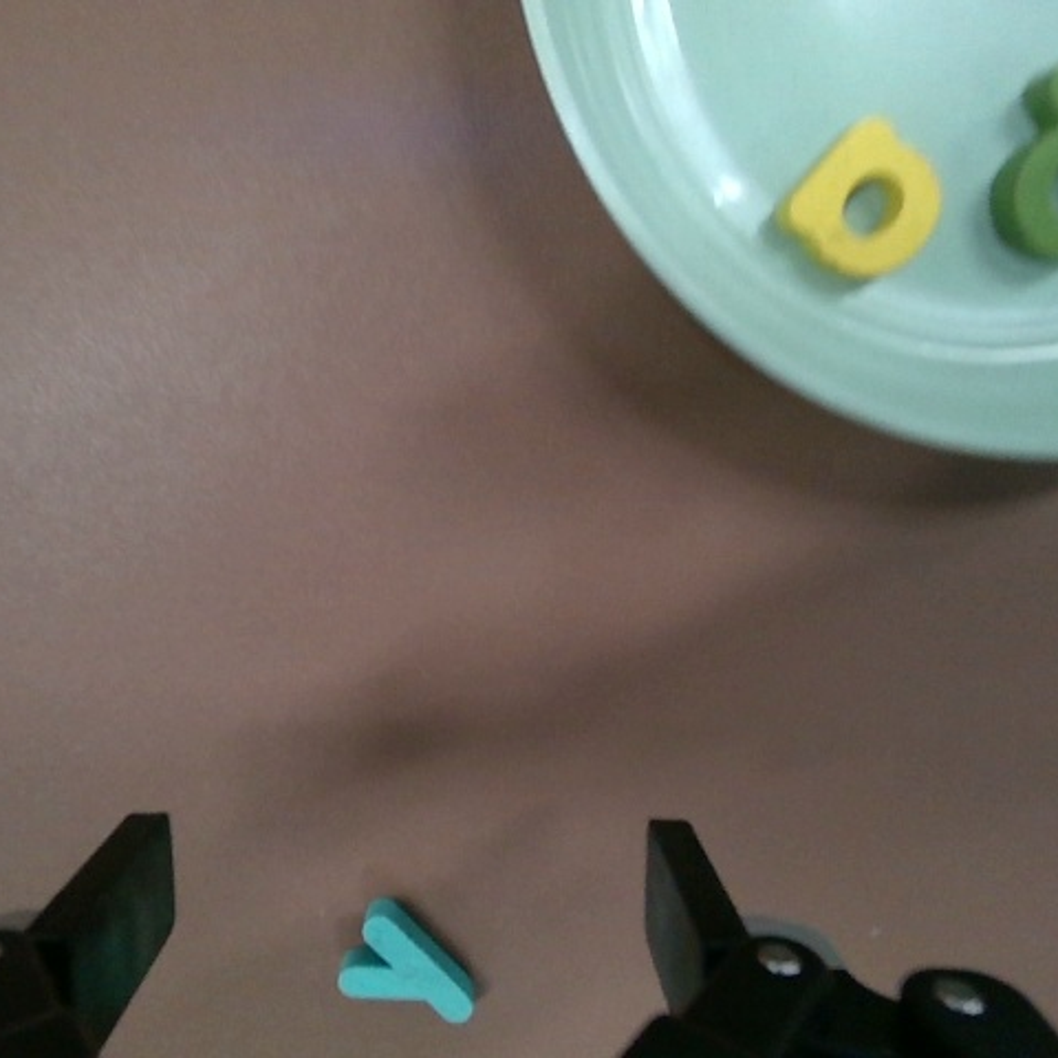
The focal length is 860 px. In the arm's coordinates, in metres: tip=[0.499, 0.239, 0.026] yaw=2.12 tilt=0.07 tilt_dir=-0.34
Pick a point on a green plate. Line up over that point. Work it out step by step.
Green plate: at (699, 109)
Where the gripper would land: (433, 767)
Error right in the picture ≈ 0.055 m
Error up in the picture ≈ 0.138 m
Picture right, in the arm's axes = (cos(yaw), sin(yaw)) = (cos(2.12), sin(2.12)) = (-0.522, 0.853)
Picture up, in the arm's axes = (-sin(yaw), cos(yaw)) = (-0.853, -0.522)
Move = error right * picture right + error up * picture up = 0.055 * (-0.522, 0.853) + 0.138 * (-0.853, -0.522) = (-0.146, -0.025) m
Target = tip + move = (0.499, 0.239) + (-0.146, -0.025) = (0.353, 0.214) m
Length of the move = sqrt((-0.146)^2 + (-0.025)^2) = 0.148 m
Lined up to begin with (within 0.02 m)? 0.148 >= 0.02, so no
